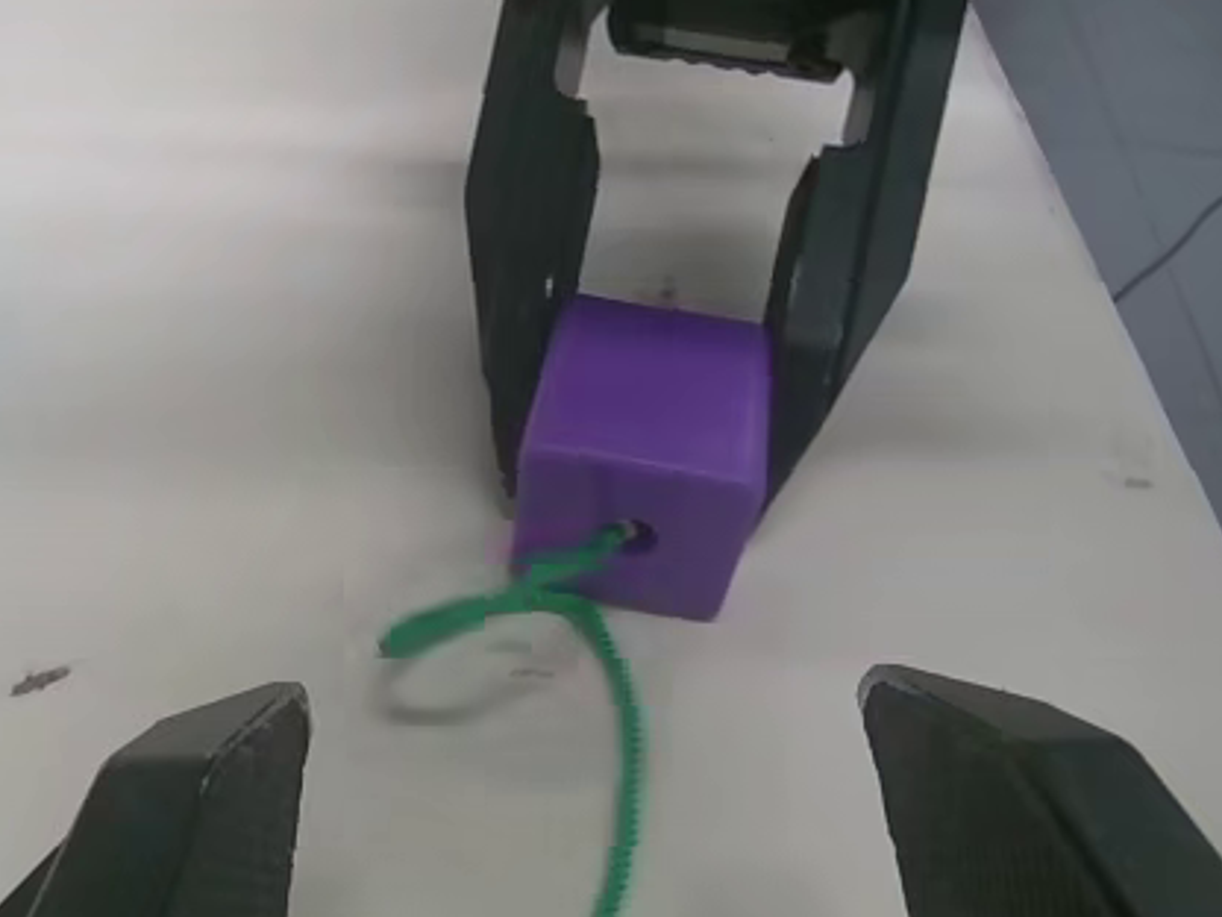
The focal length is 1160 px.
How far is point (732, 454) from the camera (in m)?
0.138
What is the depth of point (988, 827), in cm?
7.6
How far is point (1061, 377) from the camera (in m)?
0.184
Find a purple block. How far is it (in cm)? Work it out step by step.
Pixel: (650, 412)
Edge pixels: (620, 603), (670, 313)
Span in the image = √((670 - 620)² + (603 - 313)²) = 294 px
Real span ≈ 3.8 cm
Depth = focal length · real span / span in the image = 1160 · 3.8 / 294 = 15.0 cm
